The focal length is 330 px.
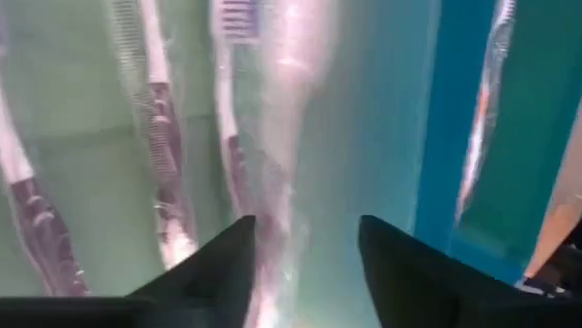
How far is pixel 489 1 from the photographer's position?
213 millimetres

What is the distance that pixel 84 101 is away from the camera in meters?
0.100

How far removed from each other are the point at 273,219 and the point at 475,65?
171 mm

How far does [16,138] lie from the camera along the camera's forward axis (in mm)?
92

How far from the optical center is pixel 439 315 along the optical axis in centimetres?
6.3

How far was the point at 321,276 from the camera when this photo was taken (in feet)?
0.672

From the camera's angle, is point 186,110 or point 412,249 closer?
point 412,249

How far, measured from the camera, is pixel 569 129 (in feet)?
0.839

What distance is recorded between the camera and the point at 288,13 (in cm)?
14.0

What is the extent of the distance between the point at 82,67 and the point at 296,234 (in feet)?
0.409

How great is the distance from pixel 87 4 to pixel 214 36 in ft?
0.134

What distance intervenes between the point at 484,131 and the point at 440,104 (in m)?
0.076

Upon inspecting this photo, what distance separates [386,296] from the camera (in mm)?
85

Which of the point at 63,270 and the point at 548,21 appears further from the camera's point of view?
the point at 548,21

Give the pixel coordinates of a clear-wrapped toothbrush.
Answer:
[286,138]

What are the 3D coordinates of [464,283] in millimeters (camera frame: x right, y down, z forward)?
(33, 23, 63)

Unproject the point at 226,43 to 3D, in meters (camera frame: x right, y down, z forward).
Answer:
(-0.024, -0.045, 0.126)
